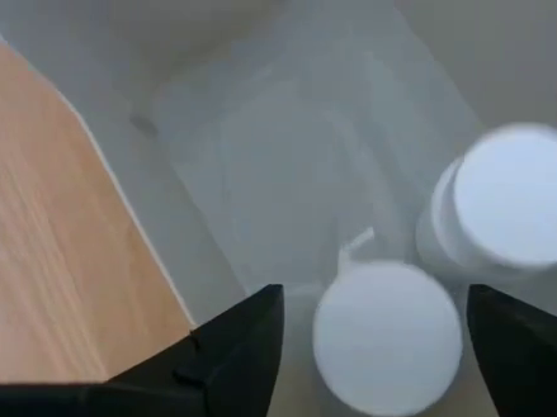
[request] From this vantage point, how far off is the white bottle cap located at 387,330 (cm)?
[reply] 9.5 cm.
[request] How far across, left or right, is the white bottle cap located at 387,330 from the jaws (cm)?
[reply] Right: 0.2 cm.
